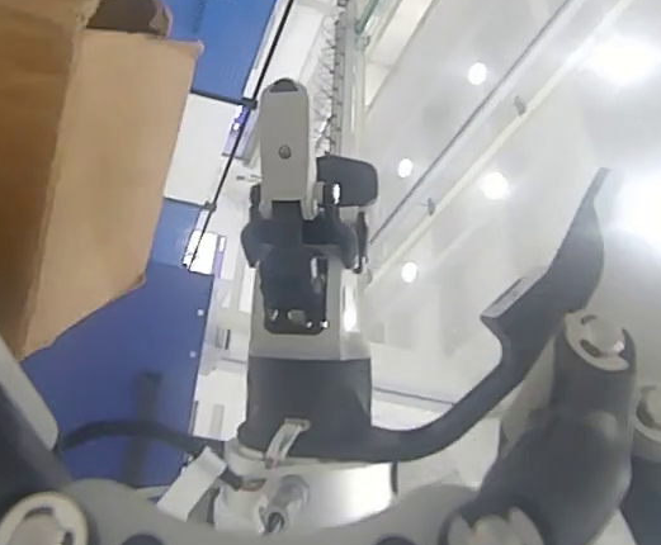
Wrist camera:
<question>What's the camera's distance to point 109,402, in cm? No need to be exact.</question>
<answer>62</answer>
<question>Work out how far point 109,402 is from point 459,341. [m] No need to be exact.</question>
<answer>7.68</answer>
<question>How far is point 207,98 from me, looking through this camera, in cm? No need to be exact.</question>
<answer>426</answer>
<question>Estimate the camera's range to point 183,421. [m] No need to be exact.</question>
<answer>0.66</answer>
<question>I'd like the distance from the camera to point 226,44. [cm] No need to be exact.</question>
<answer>384</answer>
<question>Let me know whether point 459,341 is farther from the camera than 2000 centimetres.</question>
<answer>no</answer>
